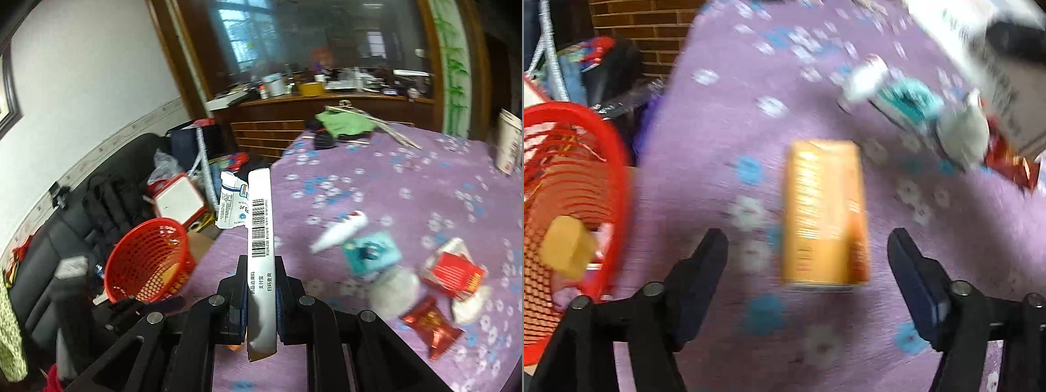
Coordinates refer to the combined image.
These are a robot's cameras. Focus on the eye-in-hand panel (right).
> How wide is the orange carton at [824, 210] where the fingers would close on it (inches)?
Around 2.0 in across.
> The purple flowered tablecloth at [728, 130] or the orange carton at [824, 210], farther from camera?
I'd go with the purple flowered tablecloth.
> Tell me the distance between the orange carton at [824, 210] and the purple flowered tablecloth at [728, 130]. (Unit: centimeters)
It's about 10.8 cm.
